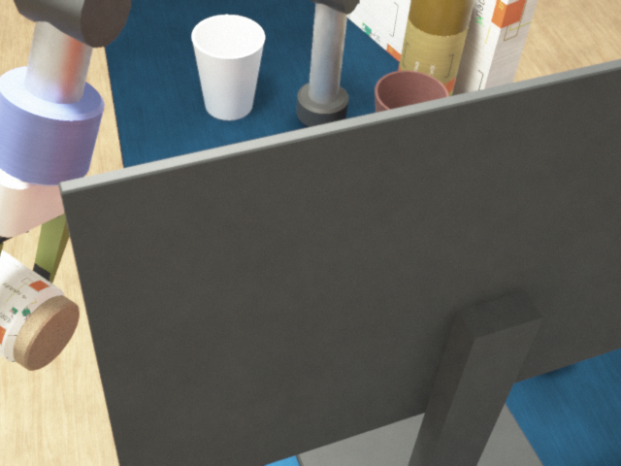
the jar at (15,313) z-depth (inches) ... 26.0
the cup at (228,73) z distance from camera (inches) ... 42.5
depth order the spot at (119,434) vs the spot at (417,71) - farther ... spot at (417,71)
